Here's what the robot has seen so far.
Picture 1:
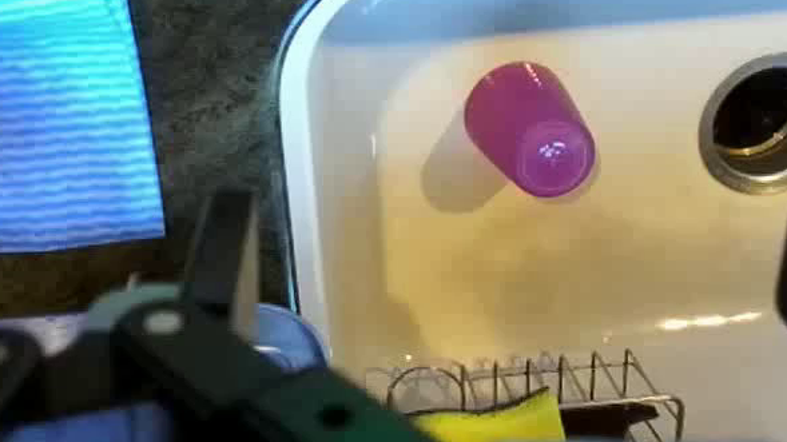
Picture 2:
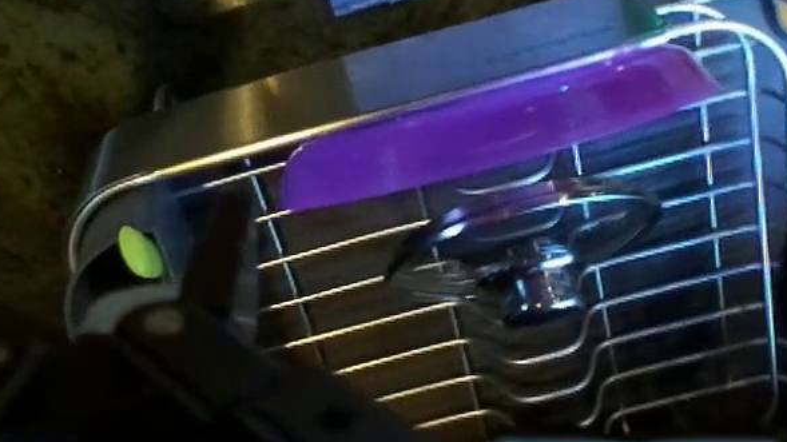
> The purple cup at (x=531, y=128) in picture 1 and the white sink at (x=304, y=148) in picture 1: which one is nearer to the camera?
The closer one is the white sink.
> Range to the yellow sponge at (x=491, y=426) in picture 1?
The camera is 59.8cm from the yellow sponge at (x=491, y=426) in picture 1.
